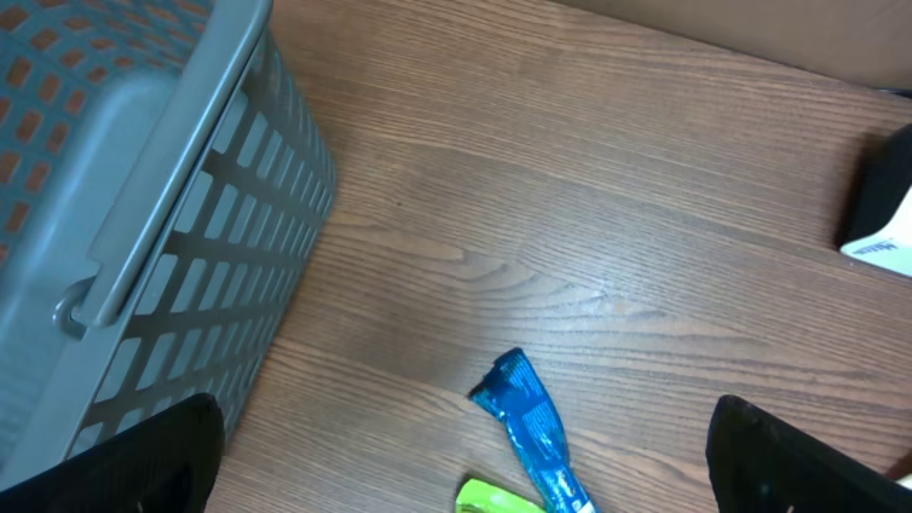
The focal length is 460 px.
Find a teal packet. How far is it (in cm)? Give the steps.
Pixel: (510, 394)
Edges: (517, 455), (562, 425)
Size in pixels = √((562 − 517)² + (455 − 425)²) = 54 px
Physical size ≈ 4.4 cm
Distance from the camera = focal length × physical size ÷ size in pixels = 460 × 4.4 ÷ 54 = 37.5 cm
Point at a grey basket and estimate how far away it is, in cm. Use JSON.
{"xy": [168, 173], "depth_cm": 15.0}
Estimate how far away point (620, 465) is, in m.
0.40
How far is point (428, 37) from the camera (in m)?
0.45
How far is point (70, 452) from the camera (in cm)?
16.0
